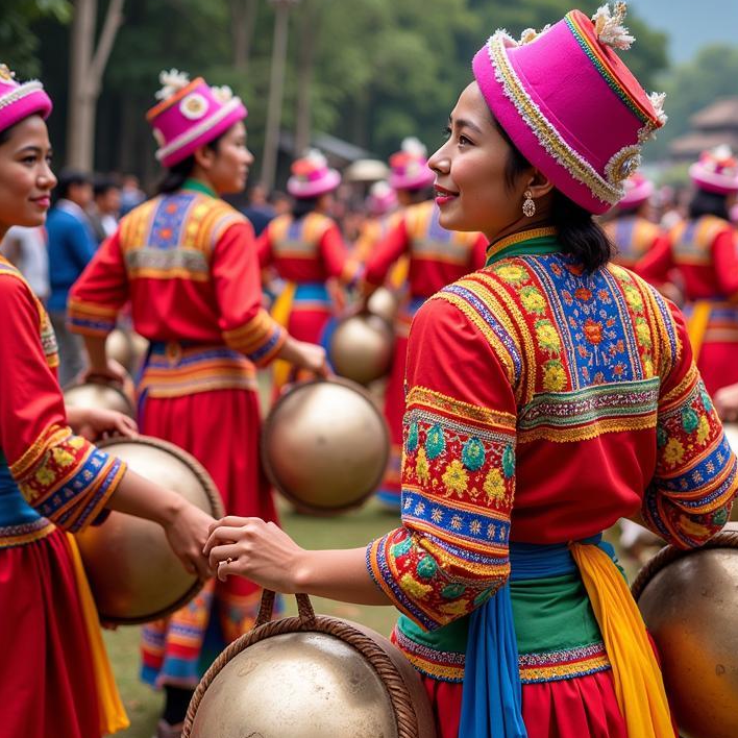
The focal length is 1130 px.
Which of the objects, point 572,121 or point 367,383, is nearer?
point 572,121

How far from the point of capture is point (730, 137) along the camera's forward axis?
69015mm

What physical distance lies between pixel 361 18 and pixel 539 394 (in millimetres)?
37462

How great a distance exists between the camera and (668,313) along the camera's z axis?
85.6 inches

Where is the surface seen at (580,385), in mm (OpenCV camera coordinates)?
(368, 28, 1960)

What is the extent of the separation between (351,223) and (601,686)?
20200mm

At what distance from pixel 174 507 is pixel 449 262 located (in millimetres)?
5059

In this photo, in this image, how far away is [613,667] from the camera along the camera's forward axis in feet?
6.68

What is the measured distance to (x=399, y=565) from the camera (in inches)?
72.1

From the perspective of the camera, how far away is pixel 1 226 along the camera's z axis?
2851 mm

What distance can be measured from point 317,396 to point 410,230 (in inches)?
141

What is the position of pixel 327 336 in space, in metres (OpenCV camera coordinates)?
(-0.32, -0.25, 8.85)

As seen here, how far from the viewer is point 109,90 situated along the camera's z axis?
97.6 ft

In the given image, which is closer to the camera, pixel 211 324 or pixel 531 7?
pixel 211 324

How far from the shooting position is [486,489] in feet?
5.98

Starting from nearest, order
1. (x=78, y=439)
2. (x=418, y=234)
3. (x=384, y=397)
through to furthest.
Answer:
(x=78, y=439) < (x=418, y=234) < (x=384, y=397)

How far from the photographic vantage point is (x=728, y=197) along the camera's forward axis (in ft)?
24.4

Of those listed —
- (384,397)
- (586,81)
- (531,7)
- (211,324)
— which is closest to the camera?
(586,81)

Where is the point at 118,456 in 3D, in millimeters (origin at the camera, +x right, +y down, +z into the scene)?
(-649, 226, 2959)

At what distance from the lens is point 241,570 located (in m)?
1.98

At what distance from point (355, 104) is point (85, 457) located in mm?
42592

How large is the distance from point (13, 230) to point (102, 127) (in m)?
24.0

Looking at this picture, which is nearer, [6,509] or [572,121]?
[572,121]
